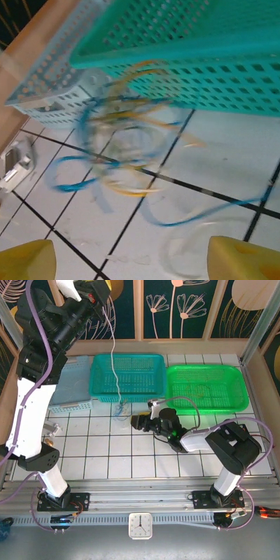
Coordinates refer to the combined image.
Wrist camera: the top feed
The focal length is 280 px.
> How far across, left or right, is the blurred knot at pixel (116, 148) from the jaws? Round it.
Left: 1 centimetre.
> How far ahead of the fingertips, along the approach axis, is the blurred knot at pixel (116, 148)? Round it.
Roughly 22 centimetres.
